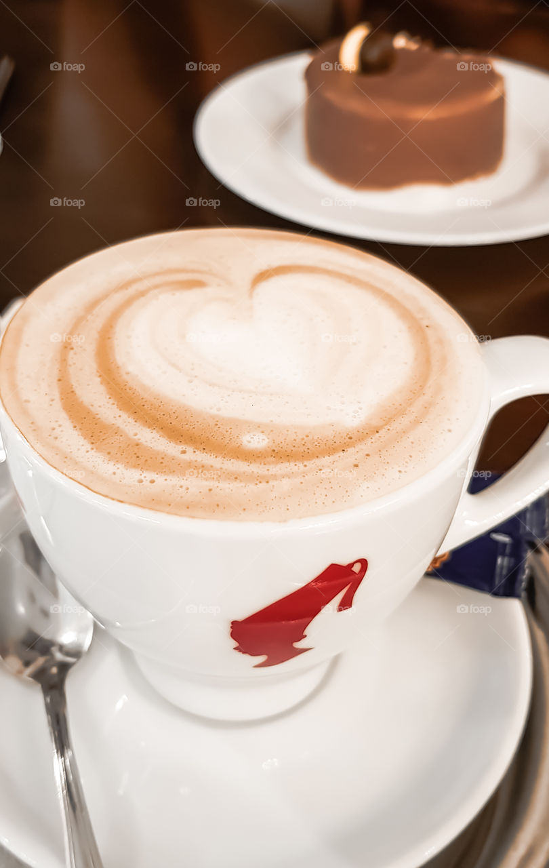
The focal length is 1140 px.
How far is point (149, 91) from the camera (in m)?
0.483
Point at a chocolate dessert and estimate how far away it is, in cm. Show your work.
Location: (400, 111)
Opposite edges: (307, 99), (503, 125)
Size in the image = sqrt((503 - 307)**2 + (125 - 99)**2) = 198 px
Actual size ~ 7.6 cm
Depth = focal length * actual size / size in the image = 1140 * 7.6 / 198 = 43.8 cm
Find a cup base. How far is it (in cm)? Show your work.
Location: (232, 690)
Opposite edges: (146, 679), (312, 692)
Size in the image = sqrt((312 - 146)**2 + (692 - 679)**2) = 167 px
Actual size ~ 3.9 cm
Depth = focal length * actual size / size in the image = 1140 * 3.9 / 167 = 26.6 cm
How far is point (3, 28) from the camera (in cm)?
50.1
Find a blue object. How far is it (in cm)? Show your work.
Location: (498, 550)
Opposite edges: (465, 585), (546, 498)
Size in the image = sqrt((546 - 465)**2 + (585 - 498)**2) = 119 px
Actual size ~ 3.1 cm
Depth = focal length * actual size / size in the image = 1140 * 3.1 / 119 = 29.7 cm
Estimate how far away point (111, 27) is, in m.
0.532
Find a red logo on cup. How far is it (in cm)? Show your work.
Location: (295, 614)
Opposite edges: (241, 653), (366, 563)
Size in the image = sqrt((366 - 241)**2 + (653 - 563)**2) = 154 px
Actual size ~ 3.2 cm
Depth = focal length * actual size / size in the image = 1140 * 3.2 / 154 = 23.7 cm
